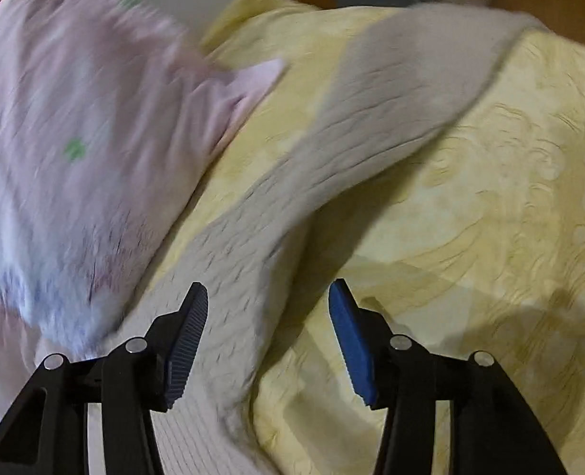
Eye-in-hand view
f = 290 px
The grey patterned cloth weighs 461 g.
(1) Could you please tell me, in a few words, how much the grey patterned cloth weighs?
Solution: 461 g
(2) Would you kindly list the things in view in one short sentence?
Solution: There is a yellow patterned cloth, a rumpled grey patterned cloth, a pale pillow-like item with a bluish leafy pattern, and a pair of black gripper fingers.
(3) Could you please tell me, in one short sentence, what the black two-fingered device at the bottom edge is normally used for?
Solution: It is normally used for gripping and picking up objects.
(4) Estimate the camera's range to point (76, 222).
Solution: 206 mm
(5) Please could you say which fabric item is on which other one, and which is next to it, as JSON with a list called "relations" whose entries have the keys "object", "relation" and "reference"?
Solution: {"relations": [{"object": "grey patterned cloth", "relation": "on", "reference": "yellow patterned cloth"}, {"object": "pale pillow-like item", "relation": "next to", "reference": "grey patterned cloth"}]}
